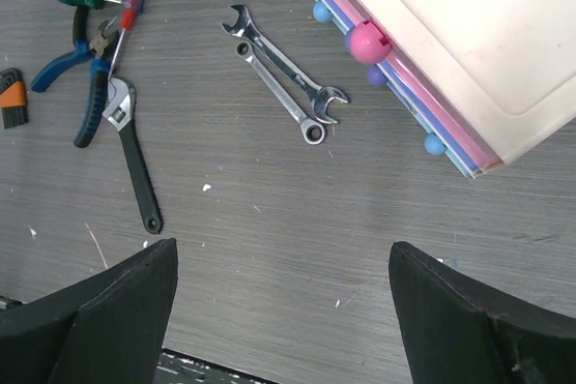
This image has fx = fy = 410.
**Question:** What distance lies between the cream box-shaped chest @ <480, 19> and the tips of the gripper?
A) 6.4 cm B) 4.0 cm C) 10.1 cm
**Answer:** C)

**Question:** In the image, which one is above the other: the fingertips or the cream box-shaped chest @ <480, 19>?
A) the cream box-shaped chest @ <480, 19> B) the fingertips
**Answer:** A)

